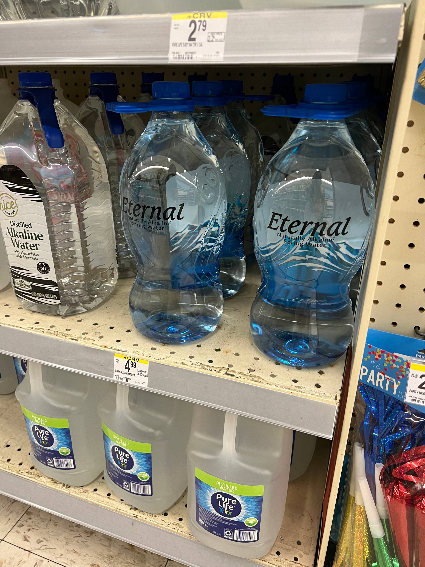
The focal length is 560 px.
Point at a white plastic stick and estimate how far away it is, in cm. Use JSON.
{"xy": [359, 471], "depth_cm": 73.8}
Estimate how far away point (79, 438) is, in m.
0.877
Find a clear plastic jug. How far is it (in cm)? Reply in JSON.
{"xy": [231, 176], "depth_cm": 77.3}
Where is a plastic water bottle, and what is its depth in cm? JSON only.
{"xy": [311, 233], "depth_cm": 61.3}
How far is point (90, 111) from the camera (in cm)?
83.1
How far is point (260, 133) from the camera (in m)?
0.847
